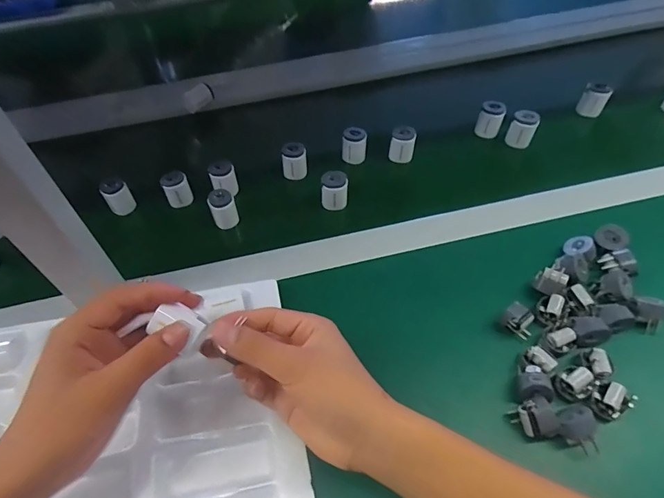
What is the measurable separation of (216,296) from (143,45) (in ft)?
2.63

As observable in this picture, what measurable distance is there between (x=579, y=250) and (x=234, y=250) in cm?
37.1

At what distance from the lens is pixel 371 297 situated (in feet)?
1.41

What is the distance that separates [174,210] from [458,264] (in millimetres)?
351

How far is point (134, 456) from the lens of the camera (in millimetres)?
321

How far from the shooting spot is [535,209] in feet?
1.64

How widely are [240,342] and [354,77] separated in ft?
2.27

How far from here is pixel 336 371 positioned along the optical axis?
28.7 cm

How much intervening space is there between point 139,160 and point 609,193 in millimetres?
702

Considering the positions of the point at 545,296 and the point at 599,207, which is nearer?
the point at 545,296

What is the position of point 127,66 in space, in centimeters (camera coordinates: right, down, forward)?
(-47.7, -42.4, 93.1)

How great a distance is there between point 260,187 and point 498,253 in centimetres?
29.7

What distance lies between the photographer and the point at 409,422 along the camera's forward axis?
0.905 feet

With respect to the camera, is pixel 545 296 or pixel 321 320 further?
pixel 545 296

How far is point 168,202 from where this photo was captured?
51.2 centimetres

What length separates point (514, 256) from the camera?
0.47m

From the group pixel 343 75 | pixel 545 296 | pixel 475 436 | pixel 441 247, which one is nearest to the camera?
pixel 475 436

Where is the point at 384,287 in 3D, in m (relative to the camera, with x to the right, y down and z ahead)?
(0.053, 0.040, 0.437)

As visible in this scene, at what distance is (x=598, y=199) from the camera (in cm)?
50.0

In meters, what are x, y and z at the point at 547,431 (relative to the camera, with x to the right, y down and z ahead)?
(0.166, 0.141, 0.336)

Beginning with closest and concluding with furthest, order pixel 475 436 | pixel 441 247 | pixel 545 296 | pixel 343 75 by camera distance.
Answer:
pixel 475 436
pixel 545 296
pixel 441 247
pixel 343 75

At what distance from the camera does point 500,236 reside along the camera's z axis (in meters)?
0.48

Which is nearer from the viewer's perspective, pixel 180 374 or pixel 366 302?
pixel 180 374
